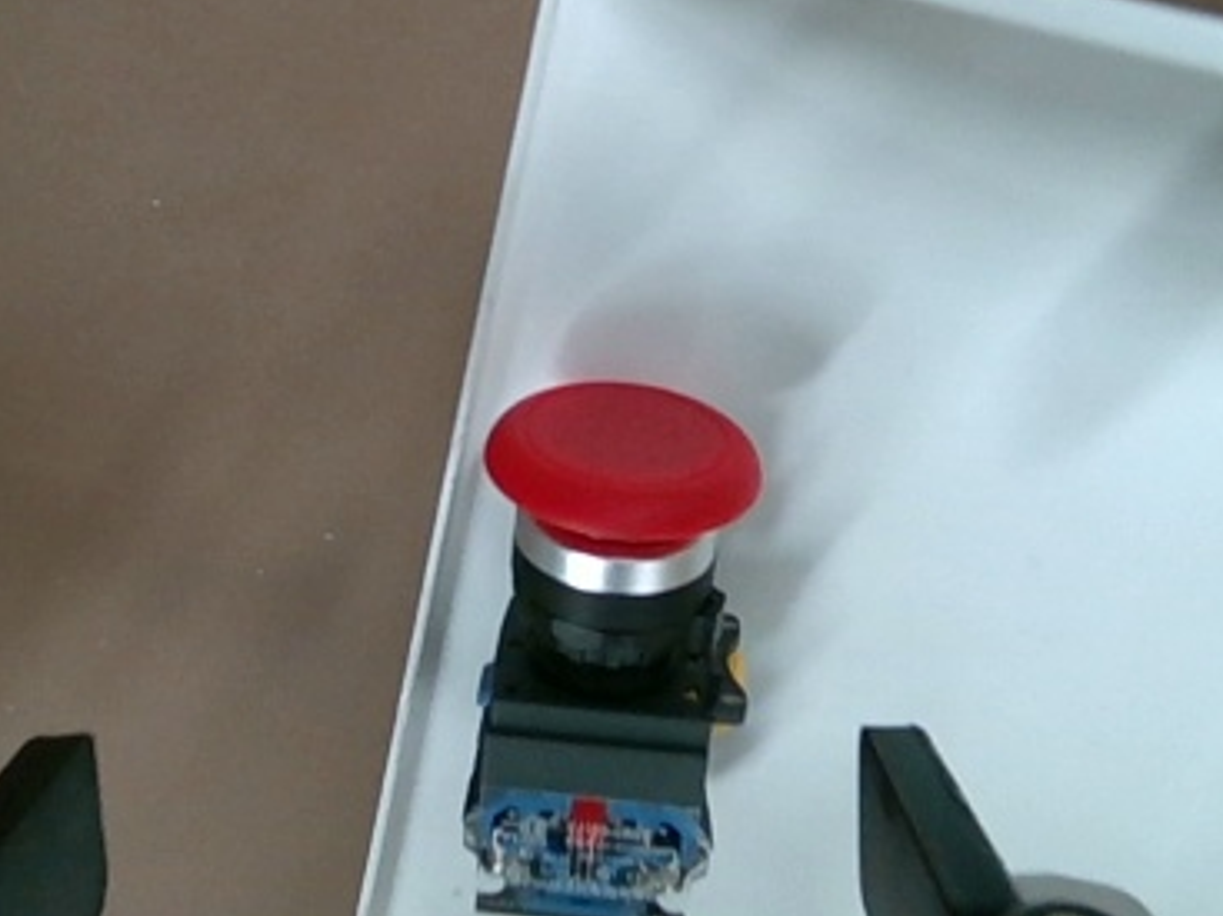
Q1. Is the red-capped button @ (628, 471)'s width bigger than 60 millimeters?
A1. no

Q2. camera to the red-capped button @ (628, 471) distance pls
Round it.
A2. Around 7 inches.

